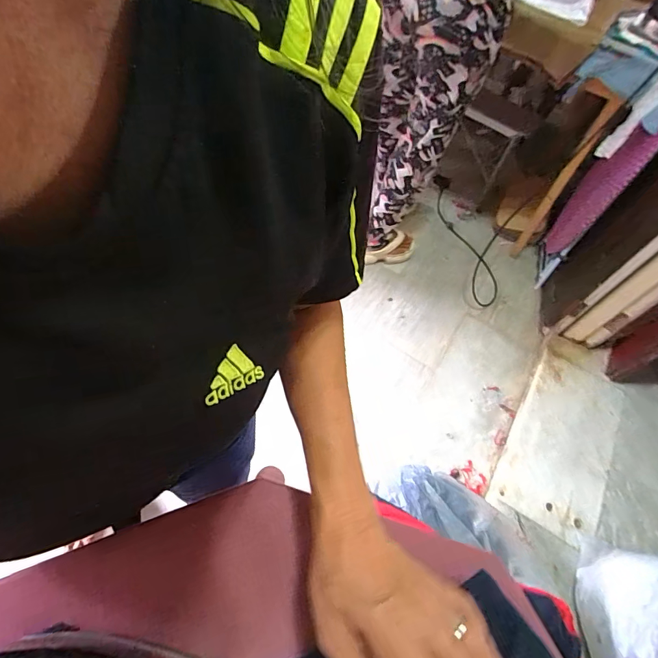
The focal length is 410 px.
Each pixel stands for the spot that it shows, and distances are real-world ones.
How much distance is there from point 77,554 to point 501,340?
1.446 meters

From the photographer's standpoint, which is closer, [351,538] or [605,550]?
[351,538]

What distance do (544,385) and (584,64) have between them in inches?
38.04

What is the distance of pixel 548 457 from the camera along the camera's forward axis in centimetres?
122.5

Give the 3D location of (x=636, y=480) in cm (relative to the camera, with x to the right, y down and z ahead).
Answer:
(93.2, 45.9, 119.7)

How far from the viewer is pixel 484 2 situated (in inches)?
35.76

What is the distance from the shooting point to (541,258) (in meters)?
1.627

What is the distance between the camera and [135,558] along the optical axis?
340 millimetres

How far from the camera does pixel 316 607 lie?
0.869ft

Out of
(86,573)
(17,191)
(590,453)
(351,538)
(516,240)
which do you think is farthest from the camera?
(516,240)

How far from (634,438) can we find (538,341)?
0.427 meters

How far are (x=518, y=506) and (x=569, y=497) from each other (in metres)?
0.162

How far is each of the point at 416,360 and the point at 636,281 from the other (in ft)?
2.375

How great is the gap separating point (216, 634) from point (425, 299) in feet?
4.542

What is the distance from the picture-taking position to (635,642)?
83.7 cm

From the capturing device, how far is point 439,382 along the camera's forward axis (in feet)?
4.404

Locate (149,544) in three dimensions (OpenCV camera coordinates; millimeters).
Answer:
(-151, 182, 348)

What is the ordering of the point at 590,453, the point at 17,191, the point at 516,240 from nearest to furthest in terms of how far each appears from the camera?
the point at 17,191 < the point at 590,453 < the point at 516,240

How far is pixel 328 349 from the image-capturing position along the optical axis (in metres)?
0.367

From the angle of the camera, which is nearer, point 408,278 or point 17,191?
point 17,191

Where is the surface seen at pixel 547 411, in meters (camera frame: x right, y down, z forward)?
(0.717, 0.271, 1.307)

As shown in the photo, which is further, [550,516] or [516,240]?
[516,240]

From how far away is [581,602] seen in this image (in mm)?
1000
